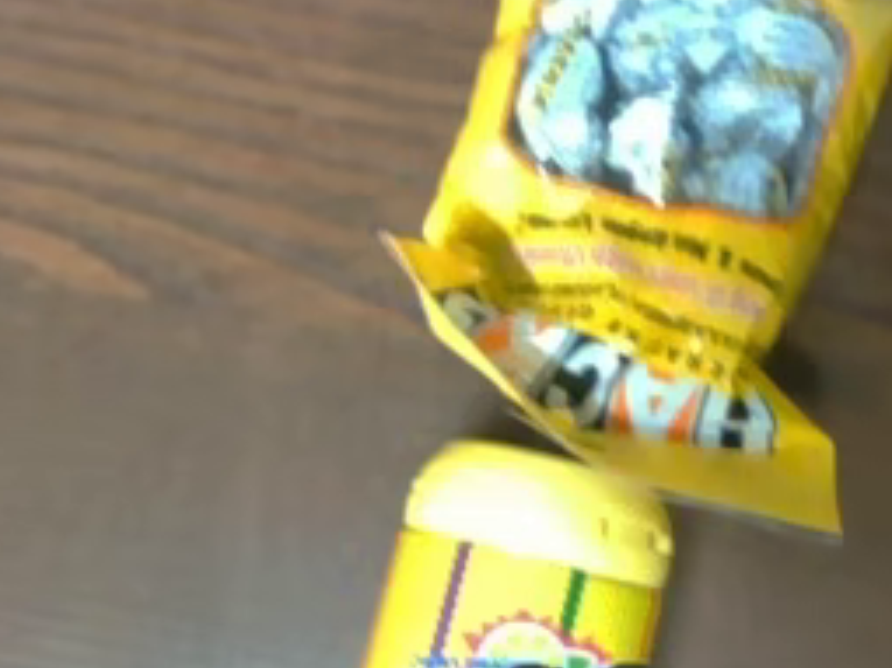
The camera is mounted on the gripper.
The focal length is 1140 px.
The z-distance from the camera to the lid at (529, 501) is 22cm.
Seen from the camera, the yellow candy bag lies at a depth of 27cm.
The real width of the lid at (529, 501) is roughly 2cm.
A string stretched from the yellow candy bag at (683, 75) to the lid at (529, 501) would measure 11cm.
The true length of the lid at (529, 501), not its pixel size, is 5cm.
